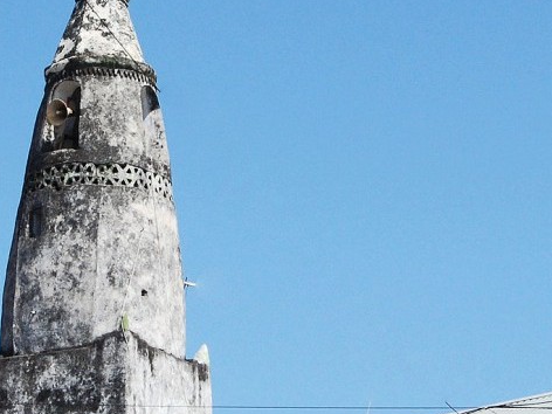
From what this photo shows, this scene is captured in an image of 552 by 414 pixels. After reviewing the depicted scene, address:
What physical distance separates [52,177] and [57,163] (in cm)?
22

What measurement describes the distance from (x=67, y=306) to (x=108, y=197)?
1.67 meters

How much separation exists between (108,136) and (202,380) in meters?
3.79

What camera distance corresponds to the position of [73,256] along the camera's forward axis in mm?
25477

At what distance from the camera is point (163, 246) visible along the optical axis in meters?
26.1

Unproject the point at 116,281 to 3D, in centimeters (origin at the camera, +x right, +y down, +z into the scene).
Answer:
(-220, 102, 2536)

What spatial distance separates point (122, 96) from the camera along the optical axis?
86.7 feet

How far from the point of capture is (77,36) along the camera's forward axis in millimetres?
26952

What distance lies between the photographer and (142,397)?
2487cm

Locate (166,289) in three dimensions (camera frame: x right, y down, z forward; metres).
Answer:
(-1.55, 1.17, 26.04)

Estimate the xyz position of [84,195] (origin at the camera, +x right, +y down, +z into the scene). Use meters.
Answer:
(-2.68, -0.16, 25.78)

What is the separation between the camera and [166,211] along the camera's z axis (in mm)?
26420

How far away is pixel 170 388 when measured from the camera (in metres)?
25.7

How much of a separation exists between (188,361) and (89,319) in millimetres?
1937

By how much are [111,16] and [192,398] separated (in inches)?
227

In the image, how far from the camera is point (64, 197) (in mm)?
25835

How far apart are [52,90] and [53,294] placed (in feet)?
10.4

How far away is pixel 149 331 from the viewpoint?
83.7 feet
